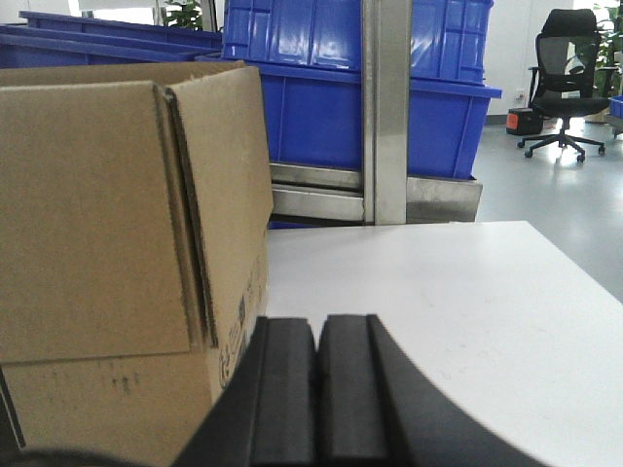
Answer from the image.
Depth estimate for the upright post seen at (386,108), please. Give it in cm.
68 centimeters
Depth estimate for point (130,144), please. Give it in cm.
21 centimeters
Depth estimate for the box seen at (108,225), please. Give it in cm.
23 centimeters
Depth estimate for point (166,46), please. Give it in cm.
78 centimeters
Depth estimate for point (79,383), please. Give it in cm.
26 centimeters
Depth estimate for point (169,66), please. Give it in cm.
46 centimeters
